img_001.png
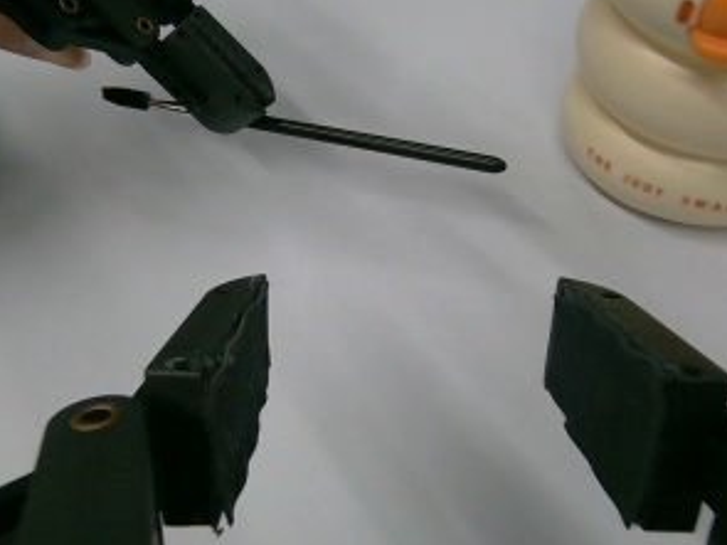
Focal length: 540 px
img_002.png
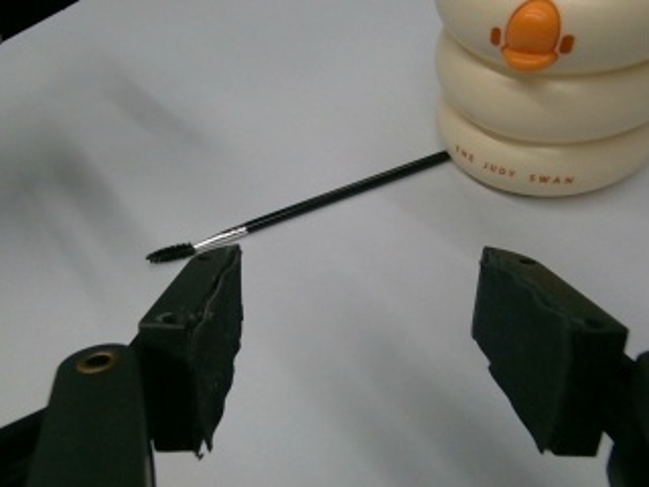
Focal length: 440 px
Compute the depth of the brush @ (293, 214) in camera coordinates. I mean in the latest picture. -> 9.3 in from the camera.
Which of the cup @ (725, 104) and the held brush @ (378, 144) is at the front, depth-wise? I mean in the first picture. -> Should be the cup.
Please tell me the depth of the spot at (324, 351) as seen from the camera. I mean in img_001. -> Roughly 7.6 in.
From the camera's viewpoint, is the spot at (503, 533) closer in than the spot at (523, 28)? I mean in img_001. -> yep
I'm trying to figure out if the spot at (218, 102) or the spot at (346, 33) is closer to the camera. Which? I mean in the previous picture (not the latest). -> That would be the spot at (218, 102).
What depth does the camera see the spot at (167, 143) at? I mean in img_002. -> Roughly 12.0 in from the viewpoint.
